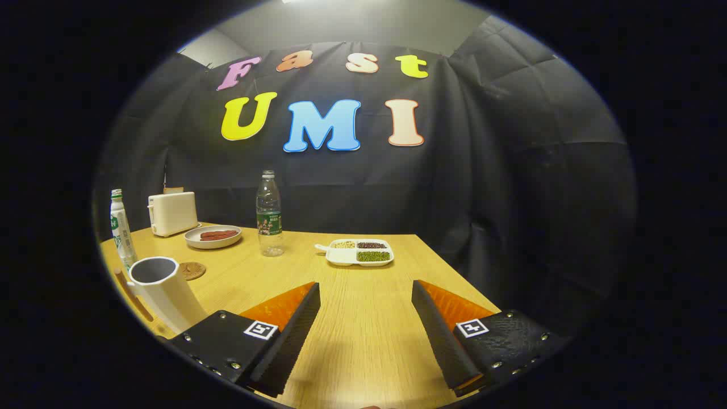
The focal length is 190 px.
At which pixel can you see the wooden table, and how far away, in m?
[363,336], 0.172 m

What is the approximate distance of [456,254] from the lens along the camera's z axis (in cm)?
78.7

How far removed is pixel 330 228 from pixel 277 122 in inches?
24.33

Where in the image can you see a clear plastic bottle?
(269, 213)

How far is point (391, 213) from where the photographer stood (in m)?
0.804

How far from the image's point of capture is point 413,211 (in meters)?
0.815

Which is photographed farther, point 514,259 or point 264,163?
point 264,163

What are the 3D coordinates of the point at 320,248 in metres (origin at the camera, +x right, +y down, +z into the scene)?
(-0.119, 0.104, 0.443)

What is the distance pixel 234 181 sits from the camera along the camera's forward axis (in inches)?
27.35

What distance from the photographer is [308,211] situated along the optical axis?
760 mm

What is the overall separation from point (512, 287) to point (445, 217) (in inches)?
18.81

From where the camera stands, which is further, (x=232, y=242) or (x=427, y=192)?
(x=427, y=192)

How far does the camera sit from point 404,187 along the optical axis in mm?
797

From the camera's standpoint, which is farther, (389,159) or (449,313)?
(389,159)

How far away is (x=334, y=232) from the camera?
784 mm

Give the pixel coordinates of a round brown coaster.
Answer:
[192, 270]

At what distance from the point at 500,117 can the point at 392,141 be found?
0.500 m

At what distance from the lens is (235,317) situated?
67 millimetres

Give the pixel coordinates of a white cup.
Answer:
(162, 289)

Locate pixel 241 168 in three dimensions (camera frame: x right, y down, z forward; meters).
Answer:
(-0.587, -0.230, 0.694)

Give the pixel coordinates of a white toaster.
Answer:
(171, 213)

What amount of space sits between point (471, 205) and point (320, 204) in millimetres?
661
